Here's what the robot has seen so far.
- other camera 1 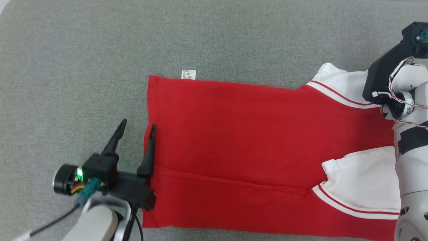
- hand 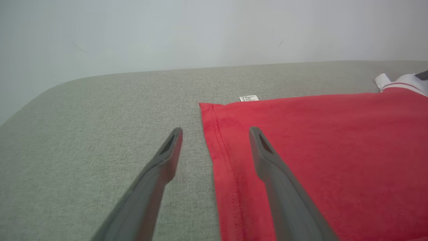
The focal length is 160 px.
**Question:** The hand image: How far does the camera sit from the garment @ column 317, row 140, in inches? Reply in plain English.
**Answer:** It's roughly 6.9 in from the lens.

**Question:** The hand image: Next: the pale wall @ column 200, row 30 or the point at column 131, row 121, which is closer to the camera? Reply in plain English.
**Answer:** I'd say the point at column 131, row 121.

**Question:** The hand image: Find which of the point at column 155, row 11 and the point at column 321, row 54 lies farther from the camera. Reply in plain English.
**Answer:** The point at column 321, row 54 is farther.

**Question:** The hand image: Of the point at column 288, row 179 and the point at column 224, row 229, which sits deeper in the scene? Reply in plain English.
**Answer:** The point at column 224, row 229 lies farther out.

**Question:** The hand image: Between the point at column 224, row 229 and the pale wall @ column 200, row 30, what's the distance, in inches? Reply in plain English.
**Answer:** That's roughly 18.5 in.

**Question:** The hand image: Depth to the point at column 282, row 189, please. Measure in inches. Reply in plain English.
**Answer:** Estimated at 2.7 in.

